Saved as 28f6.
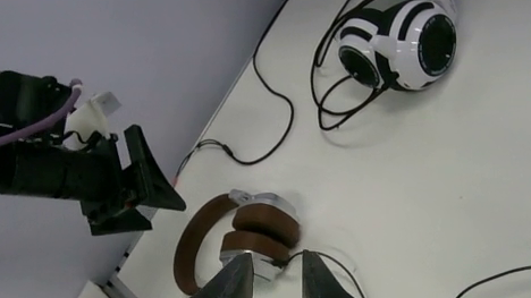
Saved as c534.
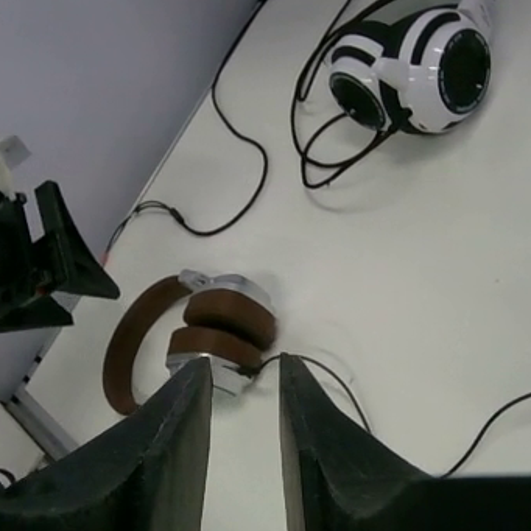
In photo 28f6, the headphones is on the right.
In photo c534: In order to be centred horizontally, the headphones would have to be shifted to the left.
